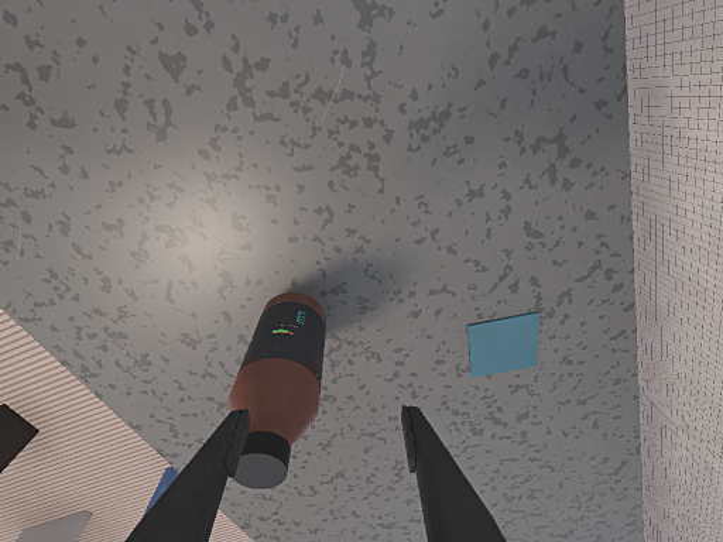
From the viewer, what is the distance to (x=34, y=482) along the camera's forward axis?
1599mm

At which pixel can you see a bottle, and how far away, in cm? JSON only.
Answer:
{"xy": [278, 386], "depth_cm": 19.9}

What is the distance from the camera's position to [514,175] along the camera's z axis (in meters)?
0.249

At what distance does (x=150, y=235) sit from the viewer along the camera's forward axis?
259mm

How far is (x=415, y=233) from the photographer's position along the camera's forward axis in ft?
0.876

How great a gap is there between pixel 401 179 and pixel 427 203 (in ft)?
0.089

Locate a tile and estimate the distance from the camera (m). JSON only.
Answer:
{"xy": [503, 343], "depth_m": 0.317}

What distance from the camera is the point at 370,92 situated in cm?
22.1

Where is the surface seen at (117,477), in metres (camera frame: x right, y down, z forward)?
(-1.155, 0.981, 1.609)

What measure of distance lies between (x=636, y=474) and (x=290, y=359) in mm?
484

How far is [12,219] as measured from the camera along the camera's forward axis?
250mm

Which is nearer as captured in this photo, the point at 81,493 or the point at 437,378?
the point at 437,378

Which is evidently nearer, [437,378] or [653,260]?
[437,378]

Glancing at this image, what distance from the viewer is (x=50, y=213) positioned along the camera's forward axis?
0.249 meters

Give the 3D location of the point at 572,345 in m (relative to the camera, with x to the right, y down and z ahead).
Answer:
(0.202, 0.071, 0.325)

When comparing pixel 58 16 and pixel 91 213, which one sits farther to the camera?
pixel 91 213

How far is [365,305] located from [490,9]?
0.727ft

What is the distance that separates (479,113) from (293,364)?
0.207 meters

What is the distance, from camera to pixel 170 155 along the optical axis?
0.234 meters
